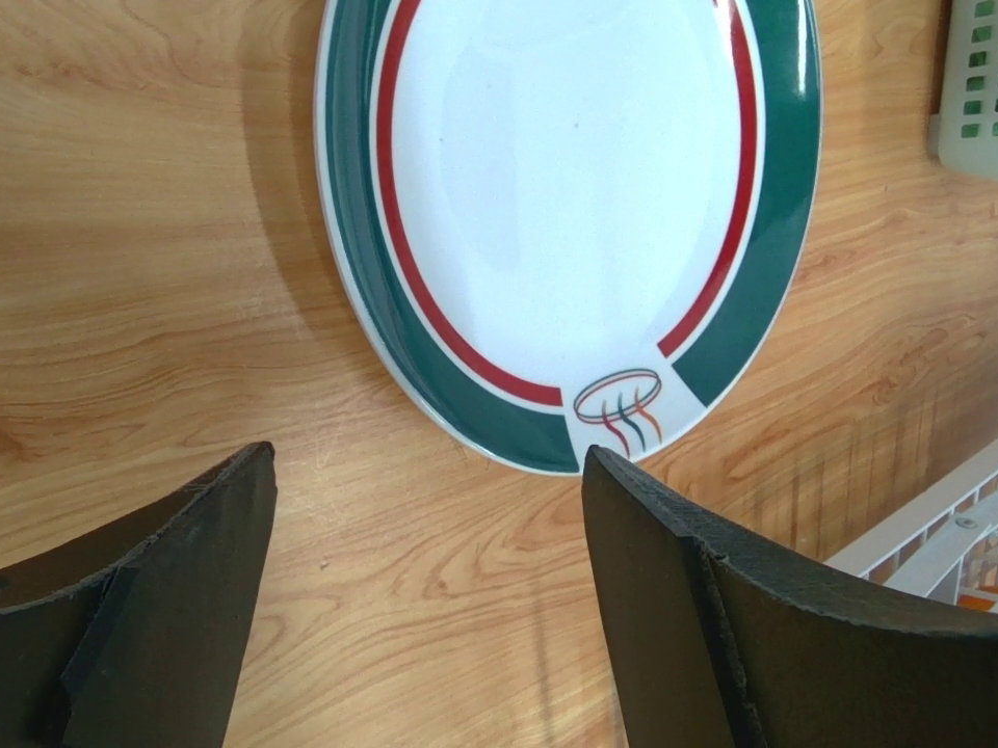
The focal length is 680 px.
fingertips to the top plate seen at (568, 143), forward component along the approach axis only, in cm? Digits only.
10.6
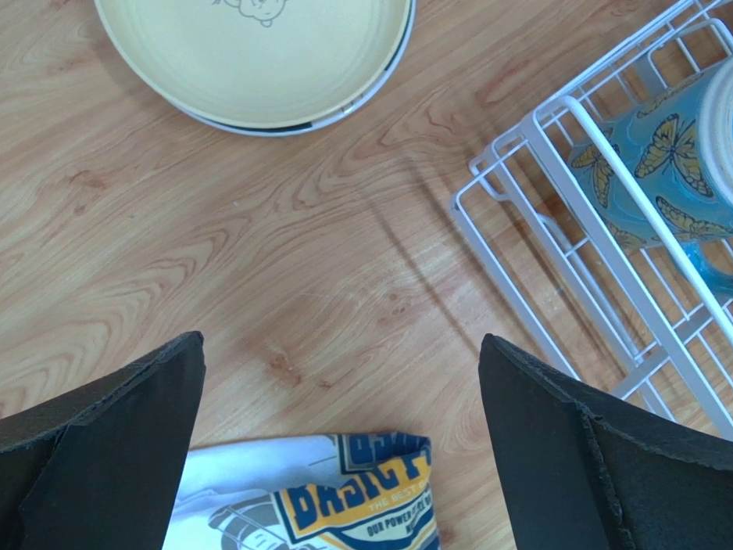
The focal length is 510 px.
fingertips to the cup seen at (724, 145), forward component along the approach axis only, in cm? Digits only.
10.6
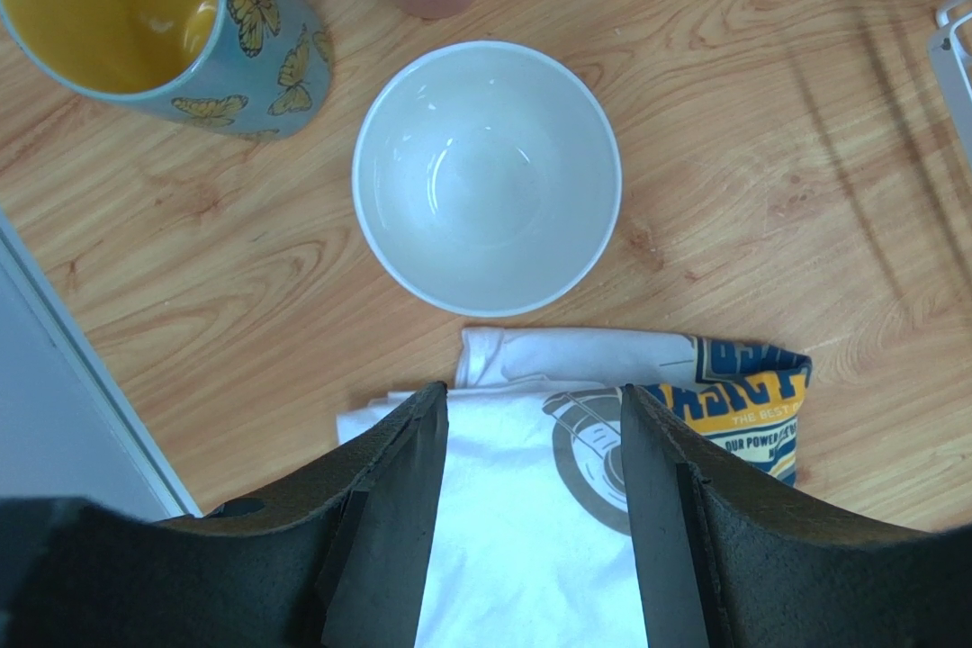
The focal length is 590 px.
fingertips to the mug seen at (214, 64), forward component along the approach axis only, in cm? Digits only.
13.6
